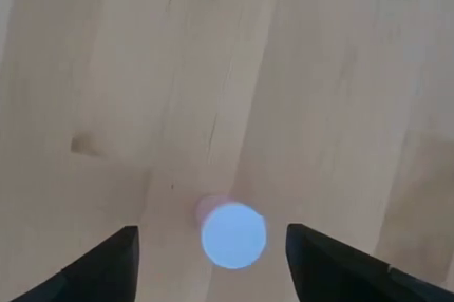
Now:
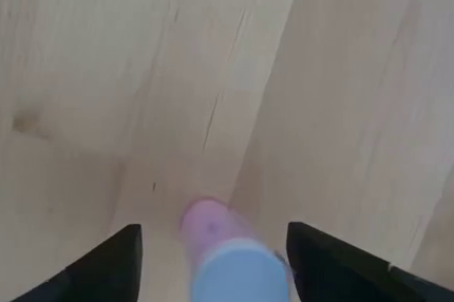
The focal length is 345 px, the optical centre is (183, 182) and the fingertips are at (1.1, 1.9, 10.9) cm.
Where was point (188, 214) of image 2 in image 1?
[198, 207]
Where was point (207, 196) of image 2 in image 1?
[211, 193]
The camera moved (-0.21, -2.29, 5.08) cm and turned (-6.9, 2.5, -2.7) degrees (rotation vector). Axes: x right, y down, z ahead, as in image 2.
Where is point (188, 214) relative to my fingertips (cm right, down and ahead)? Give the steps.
In image 1: (198, 207)
Lens distortion: small
Without the rotation = (198, 207) rotated by (6.9, -2.5, 2.7) degrees = (183, 166)
Shift in y = 166 - 214 = -48 px
Pixels from centre = 166 - 182 = -16 px
Depth = (focal length * move down - pixels from centre * move ahead) / shift = (345 * (-2.29) - (-16) * 5.08) / (-48) = (-790.05 - (-81.28)) / (-48) = -708.77 / (-48) = 14.8 cm
Right of the camera = (x - centre x) * depth / focal length = (188 - 183) * 14.8 / 345 = 0.2 cm
Down from the camera = (y - centre y) * depth / focal length = (214 - 182) * 14.8 / 345 = 1.4 cm
Offset = (right, down, depth) - fingertips = (0.2, 1.4, 14.8) - (1.1, 1.9, 10.9) = (-0.9, -0.5, 3.9) cm
Between the fingers? no
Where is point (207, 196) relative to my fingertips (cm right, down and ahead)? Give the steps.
In image 1: (211, 193)
Lens distortion: small
Without the rotation = (211, 193) rotated by (6.9, -2.5, 2.7) degrees = (196, 152)
Shift in y = 152 - 196 = -44 px
Pixels from centre = 152 - 182 = -30 px
Depth = (focal length * move down - pixels from centre * move ahead) / shift = (345 * (-2.29) - (-30) * 5.08) / (-44) = (-790.05 - (-152.4)) / (-44) = -637.65 / (-44) = 14.5 cm
Right of the camera = (x - centre x) * depth / focal length = (207 - 183) * 14.5 / 345 = 1.0 cm
Down from the camera = (y - centre y) * depth / focal length = (196 - 182) * 14.5 / 345 = 0.6 cm
Offset = (right, down, depth) - fingertips = (1.0, 0.6, 14.5) - (1.1, 1.9, 10.9) = (-0.1, -1.3, 3.6) cm
Between the fingers? no
